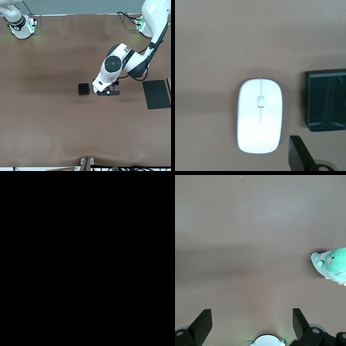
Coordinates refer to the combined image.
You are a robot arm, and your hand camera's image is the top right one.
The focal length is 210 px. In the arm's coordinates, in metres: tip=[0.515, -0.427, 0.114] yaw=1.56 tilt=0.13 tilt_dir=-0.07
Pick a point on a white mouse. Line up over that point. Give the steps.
White mouse: pixel (259, 115)
Going straight down, the gripper lands at: (234, 93)
Gap right in the picture ~ 0.033 m
Gap up in the picture ~ -0.022 m
Picture right, in the arm's axes = (cos(yaw), sin(yaw)) = (cos(1.56), sin(1.56)) = (0.011, 1.000)
Picture up, in the arm's axes = (-sin(yaw), cos(yaw)) = (-1.000, 0.011)
Move = gap right * picture right + gap up * picture up = 0.033 * (0.011, 1.000) + (-0.022) * (-1.000, 0.011) = (0.022, 0.033) m
Target = tip + move = (0.515, -0.427) + (0.022, 0.033) = (0.537, -0.394) m
Length of the move = sqrt(0.022**2 + 0.033**2) = 0.040 m
Lined up already (within 0.02 m)? 0.040 >= 0.02, so no
